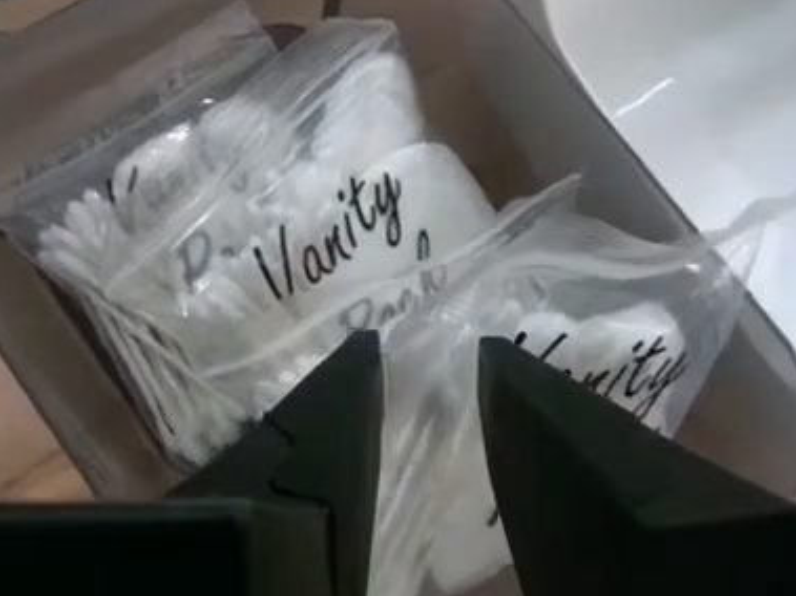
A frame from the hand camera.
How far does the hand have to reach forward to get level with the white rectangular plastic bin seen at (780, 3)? 0.183 m
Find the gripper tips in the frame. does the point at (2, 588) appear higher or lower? lower
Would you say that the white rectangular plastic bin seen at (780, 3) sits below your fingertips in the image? no
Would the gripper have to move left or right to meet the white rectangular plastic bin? right
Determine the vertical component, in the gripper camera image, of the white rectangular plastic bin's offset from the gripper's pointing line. 0.054 m up
